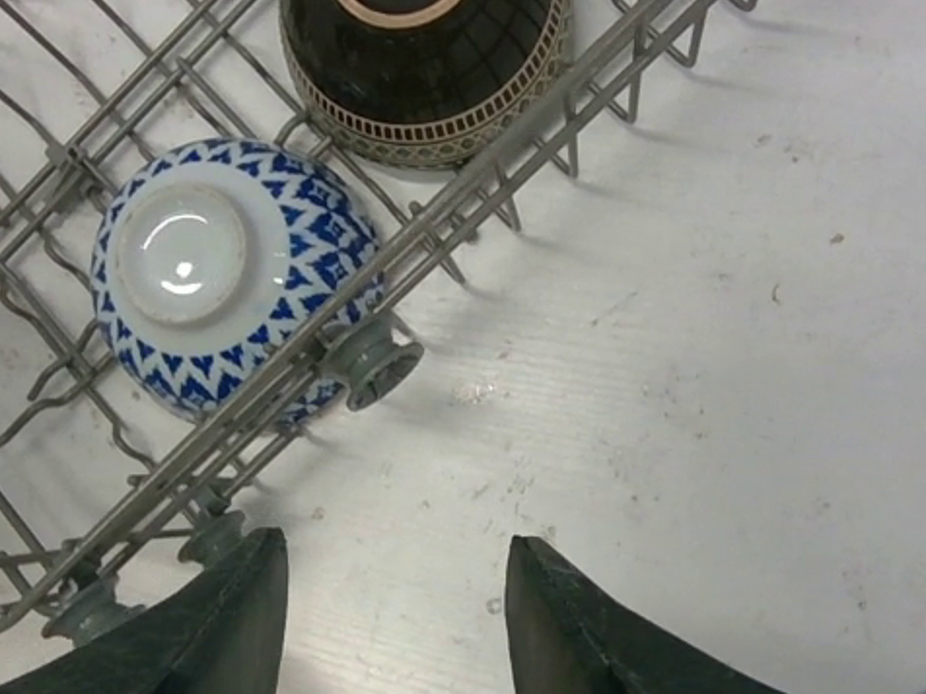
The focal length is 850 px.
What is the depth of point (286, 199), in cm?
29.5
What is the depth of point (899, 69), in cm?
30.5
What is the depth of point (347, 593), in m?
0.334
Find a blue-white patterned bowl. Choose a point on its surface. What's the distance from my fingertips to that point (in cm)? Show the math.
Where the fingertips would meet: pixel (393, 545), depth ≈ 14.9 cm
Blue-white patterned bowl: pixel (236, 238), depth ≈ 28.3 cm
Forward = object depth - fingertip depth = 28.3 - 14.9 = 13.4 cm
Right of the fingertips ≈ -5.5 cm
Down from the fingertips ≈ -8.7 cm
Total distance = √(forward² + right² + down²) = √(13.4² + (-5.5)² + (-8.7)²) = 16.9 cm
